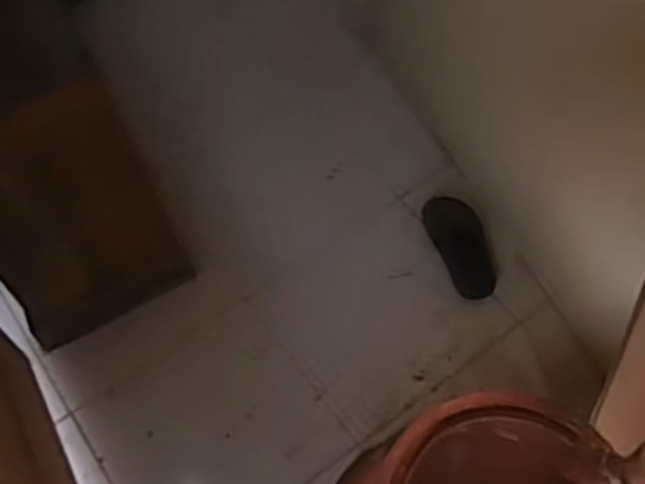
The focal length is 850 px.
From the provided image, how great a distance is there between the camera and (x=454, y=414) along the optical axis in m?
0.342

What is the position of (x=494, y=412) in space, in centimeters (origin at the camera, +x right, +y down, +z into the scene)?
(7.1, 7.0, 34.7)

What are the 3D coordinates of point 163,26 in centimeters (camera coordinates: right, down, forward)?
(-39.7, -53.9, 217.5)

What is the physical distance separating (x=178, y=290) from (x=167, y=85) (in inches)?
21.16

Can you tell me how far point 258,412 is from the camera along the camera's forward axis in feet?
5.372

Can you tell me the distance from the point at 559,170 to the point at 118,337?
35.49 inches

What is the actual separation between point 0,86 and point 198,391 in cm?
65.3

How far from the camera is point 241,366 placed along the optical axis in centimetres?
167.7

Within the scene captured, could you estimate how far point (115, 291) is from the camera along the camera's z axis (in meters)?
1.653

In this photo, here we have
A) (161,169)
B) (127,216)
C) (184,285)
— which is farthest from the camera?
(161,169)

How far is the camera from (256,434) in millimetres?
1620

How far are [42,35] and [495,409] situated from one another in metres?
1.233

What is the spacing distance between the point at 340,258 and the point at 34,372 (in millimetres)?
634

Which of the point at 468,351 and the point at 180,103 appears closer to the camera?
the point at 468,351

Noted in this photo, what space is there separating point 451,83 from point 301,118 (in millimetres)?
368

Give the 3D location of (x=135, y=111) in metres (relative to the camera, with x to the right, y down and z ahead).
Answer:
(-0.426, -0.301, 2.001)

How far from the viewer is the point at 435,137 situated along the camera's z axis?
5.905 feet

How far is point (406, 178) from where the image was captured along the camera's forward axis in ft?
5.996

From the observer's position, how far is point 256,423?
5.342 feet

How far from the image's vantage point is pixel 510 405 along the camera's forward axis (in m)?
0.347

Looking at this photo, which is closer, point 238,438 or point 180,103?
point 238,438

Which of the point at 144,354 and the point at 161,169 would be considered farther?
the point at 161,169

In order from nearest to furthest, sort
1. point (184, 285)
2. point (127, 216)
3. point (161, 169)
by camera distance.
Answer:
point (127, 216) → point (184, 285) → point (161, 169)
